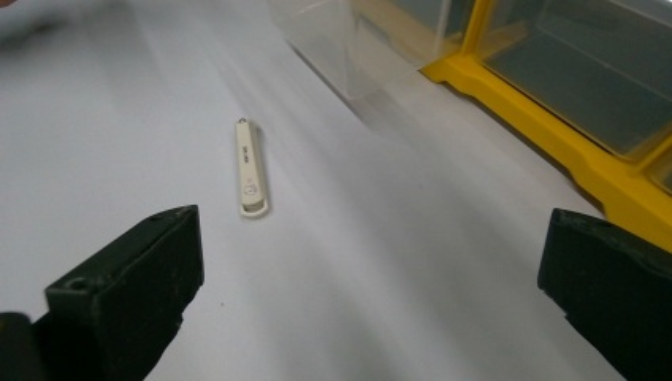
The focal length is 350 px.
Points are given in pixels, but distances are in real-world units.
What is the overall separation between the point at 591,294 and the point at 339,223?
0.131 m

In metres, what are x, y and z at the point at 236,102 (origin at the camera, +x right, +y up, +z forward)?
(-0.071, 0.064, 0.249)

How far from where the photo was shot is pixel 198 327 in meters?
0.162

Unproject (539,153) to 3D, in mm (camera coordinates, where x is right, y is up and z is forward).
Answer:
(129, 23, 217)

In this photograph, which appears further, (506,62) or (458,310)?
(506,62)

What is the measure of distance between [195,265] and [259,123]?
17.0 cm

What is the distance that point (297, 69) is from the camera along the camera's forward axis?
26.9cm

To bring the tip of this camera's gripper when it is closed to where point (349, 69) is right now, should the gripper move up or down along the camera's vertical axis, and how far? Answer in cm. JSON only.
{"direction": "up", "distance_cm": 7.6}

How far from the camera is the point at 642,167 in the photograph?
0.170 metres

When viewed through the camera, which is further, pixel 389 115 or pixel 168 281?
pixel 389 115

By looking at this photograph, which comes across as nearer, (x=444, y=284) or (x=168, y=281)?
(x=168, y=281)

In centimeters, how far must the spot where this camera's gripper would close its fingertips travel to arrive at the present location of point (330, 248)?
7.6

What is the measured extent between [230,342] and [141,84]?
209 millimetres

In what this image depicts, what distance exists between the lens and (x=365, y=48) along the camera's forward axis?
19.1 centimetres

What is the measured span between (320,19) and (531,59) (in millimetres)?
125

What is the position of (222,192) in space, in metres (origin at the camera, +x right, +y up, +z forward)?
(-0.067, -0.002, 0.205)

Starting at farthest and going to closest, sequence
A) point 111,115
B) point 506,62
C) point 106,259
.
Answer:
1. point 111,115
2. point 506,62
3. point 106,259

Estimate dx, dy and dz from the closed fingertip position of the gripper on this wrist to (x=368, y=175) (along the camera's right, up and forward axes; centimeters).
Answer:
(1.1, 1.6, 9.8)

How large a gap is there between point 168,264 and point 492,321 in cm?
14.8

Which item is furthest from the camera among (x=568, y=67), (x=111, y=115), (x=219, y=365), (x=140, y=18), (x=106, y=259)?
(x=140, y=18)

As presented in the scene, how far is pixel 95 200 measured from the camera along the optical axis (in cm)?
20.5

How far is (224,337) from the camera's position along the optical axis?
0.525 ft

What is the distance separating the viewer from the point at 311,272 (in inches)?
6.97

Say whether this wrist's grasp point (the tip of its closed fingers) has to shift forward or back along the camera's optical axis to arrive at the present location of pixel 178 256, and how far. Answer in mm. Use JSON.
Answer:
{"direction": "back", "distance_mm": 37}

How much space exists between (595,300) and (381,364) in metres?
0.104

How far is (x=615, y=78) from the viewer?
0.553 feet

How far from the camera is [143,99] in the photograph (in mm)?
254
